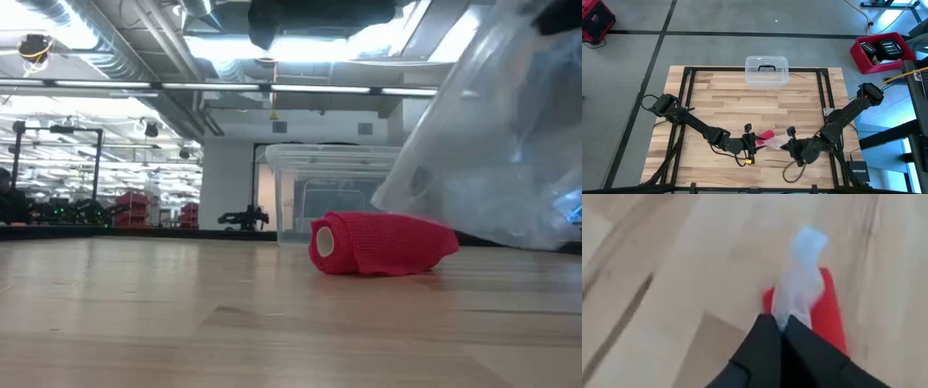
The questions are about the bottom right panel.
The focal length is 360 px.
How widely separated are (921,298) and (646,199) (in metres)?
0.280

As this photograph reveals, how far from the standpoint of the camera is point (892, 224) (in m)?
0.396

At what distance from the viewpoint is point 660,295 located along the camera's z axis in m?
0.255

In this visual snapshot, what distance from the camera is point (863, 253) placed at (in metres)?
0.359

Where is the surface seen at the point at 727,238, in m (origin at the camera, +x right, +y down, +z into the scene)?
(-0.023, -0.044, 0.297)

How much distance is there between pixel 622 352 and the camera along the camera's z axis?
22.9cm

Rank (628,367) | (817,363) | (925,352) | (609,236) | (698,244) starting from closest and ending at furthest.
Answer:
(817,363), (628,367), (609,236), (698,244), (925,352)

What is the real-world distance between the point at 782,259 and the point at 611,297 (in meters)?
0.145

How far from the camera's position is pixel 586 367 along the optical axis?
0.713 ft

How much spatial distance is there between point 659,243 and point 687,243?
23 mm

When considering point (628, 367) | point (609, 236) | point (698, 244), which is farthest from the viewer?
point (698, 244)

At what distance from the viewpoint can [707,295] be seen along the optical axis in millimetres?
270

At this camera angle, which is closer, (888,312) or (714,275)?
(714,275)

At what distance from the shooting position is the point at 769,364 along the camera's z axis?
74mm

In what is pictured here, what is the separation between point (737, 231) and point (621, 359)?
5.54 inches

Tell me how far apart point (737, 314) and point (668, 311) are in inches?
2.06

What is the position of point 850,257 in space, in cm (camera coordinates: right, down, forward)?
(9.1, -3.3, 34.9)

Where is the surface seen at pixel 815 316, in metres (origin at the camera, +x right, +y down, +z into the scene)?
(0.043, 0.018, 0.257)

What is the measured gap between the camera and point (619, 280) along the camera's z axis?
246 mm

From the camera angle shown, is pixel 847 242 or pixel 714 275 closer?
pixel 714 275

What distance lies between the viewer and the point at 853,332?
0.315 meters

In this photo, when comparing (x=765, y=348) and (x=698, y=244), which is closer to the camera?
(x=765, y=348)

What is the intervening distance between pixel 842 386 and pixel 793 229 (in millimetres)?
277
